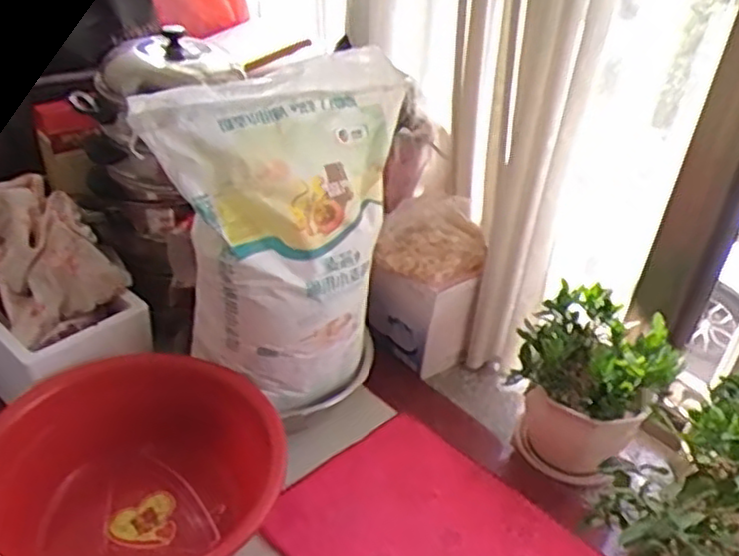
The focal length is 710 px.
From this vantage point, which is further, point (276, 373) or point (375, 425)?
point (375, 425)

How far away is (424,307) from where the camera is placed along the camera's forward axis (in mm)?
1335

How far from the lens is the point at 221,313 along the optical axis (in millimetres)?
1149

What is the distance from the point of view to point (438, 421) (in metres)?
1.428

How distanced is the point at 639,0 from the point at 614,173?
0.343m

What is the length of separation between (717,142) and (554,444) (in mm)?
560

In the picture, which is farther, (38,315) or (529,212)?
(529,212)

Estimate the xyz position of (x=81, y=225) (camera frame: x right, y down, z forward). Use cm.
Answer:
(-50.2, -9.1, 124.4)

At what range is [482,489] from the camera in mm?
1201

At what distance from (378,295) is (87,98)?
62.1 centimetres

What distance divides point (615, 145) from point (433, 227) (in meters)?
0.369

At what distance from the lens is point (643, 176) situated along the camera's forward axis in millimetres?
1445

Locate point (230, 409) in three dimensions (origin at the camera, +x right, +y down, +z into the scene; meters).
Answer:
(-0.225, 0.212, 1.153)

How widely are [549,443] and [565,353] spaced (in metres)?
0.174

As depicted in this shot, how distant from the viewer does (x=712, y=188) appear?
3.710ft

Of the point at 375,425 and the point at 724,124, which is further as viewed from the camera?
the point at 375,425

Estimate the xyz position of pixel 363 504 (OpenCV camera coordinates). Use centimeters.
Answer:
(-1.0, 36.5, 115.3)

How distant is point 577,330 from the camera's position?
125.9 cm

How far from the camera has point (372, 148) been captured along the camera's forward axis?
117.5cm

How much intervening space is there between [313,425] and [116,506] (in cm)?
34.5

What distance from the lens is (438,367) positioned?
56.10 inches
